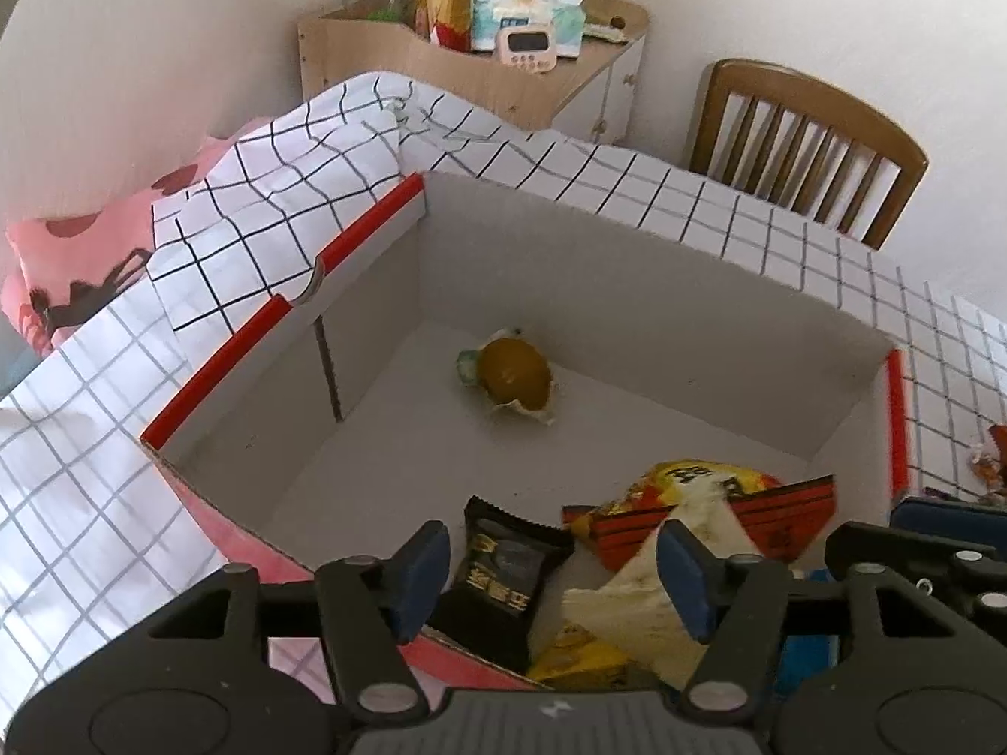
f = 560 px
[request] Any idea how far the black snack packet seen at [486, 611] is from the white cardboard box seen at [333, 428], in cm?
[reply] Around 14.0 cm, point to point.
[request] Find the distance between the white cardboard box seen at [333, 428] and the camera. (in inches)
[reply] About 11.7 in.
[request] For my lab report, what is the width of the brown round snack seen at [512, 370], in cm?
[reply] It measures about 4.3 cm.
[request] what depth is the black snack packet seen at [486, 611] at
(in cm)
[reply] 22.2 cm or so.
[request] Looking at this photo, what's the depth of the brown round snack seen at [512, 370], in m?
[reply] Estimated at 0.309 m.
